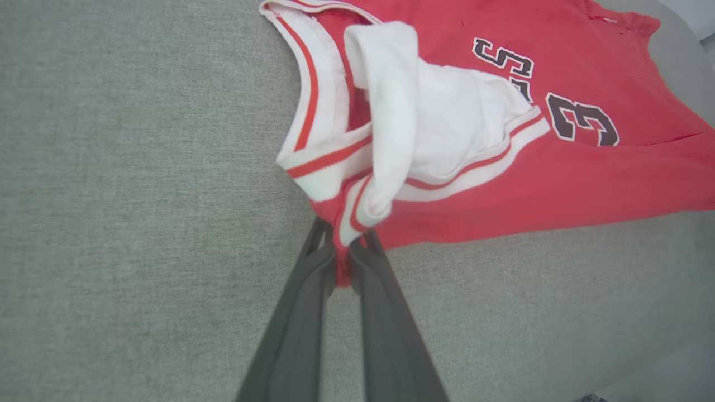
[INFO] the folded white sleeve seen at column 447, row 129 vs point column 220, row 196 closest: the folded white sleeve seen at column 447, row 129
